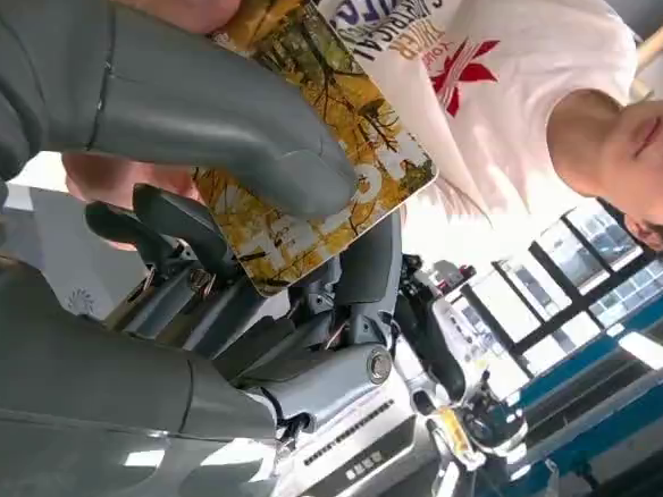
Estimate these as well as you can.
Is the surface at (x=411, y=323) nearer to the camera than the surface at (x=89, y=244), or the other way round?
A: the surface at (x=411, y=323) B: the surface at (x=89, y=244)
B: the surface at (x=89, y=244)
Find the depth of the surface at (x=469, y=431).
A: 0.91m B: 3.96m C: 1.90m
C: 1.90m
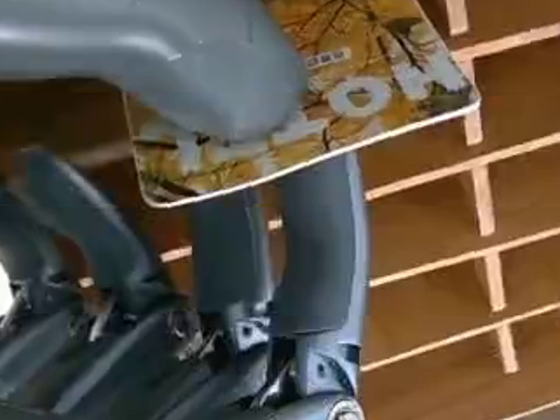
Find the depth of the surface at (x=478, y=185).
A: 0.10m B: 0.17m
B: 0.17m
